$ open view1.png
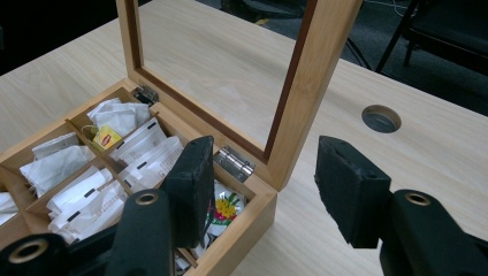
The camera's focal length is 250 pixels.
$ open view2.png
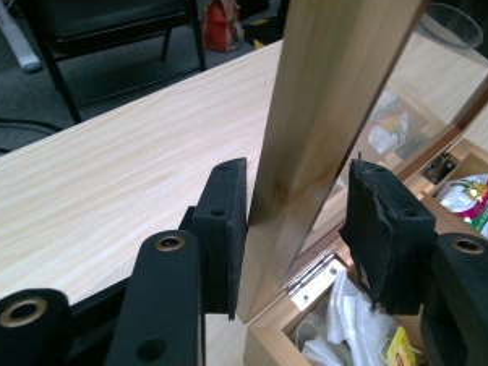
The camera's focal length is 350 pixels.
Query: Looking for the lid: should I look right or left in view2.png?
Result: right
